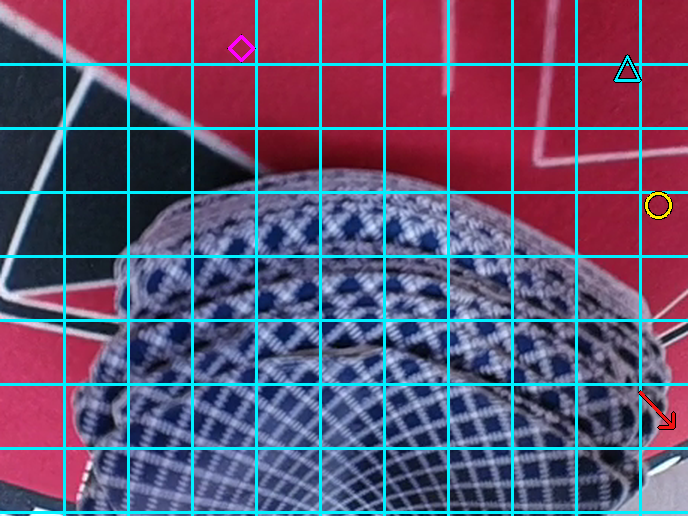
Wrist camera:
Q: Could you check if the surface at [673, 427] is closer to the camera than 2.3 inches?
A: no
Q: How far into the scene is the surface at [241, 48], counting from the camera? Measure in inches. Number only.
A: 2
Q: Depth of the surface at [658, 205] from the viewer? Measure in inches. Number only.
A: 3
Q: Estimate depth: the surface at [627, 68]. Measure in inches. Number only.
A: 2
